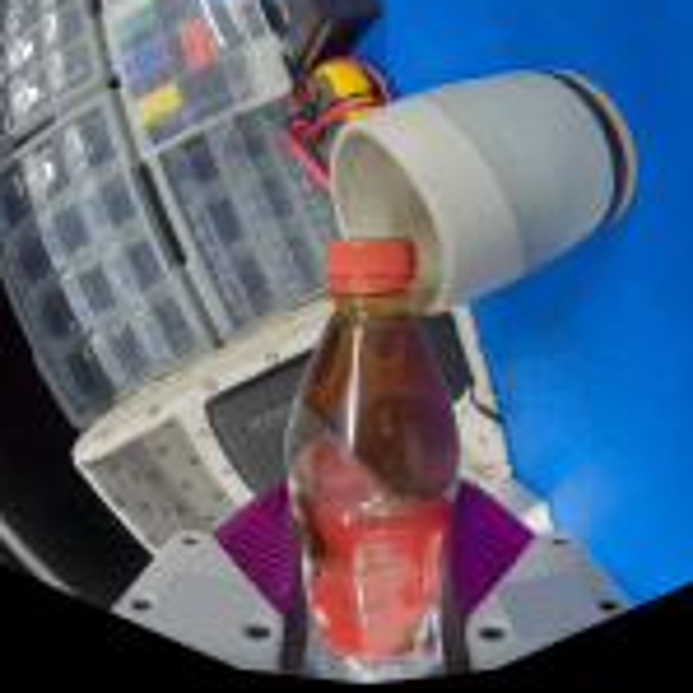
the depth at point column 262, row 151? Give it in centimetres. 32.7 centimetres
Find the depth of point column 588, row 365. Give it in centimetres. 21.8 centimetres
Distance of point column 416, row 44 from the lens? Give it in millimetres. 203 millimetres
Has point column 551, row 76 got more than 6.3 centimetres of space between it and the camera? yes
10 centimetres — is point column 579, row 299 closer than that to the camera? no
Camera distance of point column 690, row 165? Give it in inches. 3.8 inches
